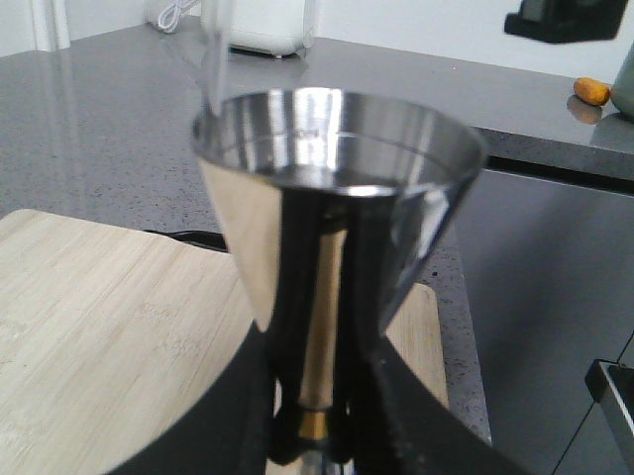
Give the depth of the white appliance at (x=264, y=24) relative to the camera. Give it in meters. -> About 0.901 meters from the camera.
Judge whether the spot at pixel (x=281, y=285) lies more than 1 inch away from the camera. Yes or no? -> yes
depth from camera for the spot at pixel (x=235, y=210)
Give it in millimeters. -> I'd estimate 73 millimeters.
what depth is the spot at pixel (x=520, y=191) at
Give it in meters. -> Around 0.739 meters.
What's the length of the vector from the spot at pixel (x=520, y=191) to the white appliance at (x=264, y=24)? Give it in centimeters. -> About 53.8 centimeters, straight-line.
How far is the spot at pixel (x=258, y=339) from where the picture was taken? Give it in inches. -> Looks like 3.6 inches.
